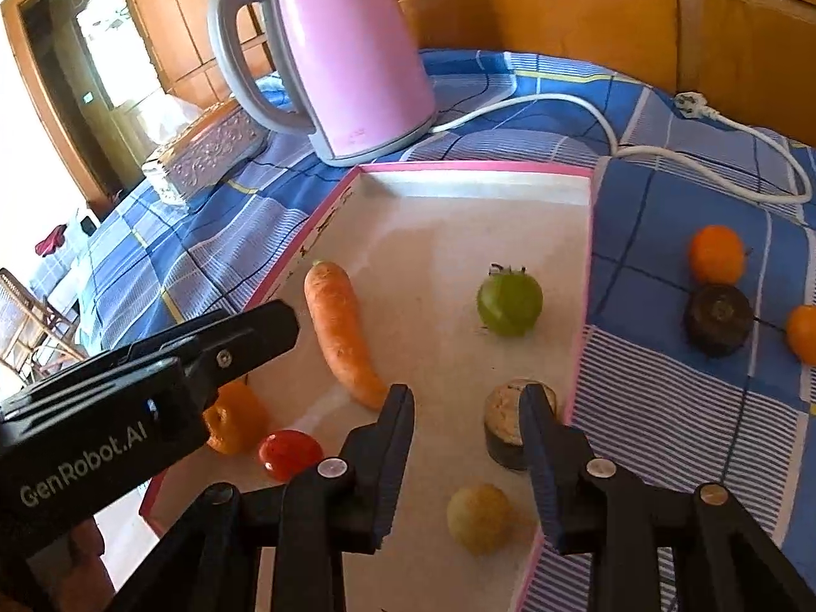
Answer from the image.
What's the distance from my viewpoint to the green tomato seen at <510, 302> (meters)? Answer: Looks like 0.186 m.
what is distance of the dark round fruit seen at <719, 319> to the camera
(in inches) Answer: Estimated at 6.5 in.
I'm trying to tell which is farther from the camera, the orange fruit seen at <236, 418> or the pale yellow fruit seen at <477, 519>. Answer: The orange fruit is more distant.
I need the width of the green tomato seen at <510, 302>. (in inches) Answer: Best guess: 1.3 in.
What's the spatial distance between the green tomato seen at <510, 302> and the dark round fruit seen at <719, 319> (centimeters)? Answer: About 11.0 cm.
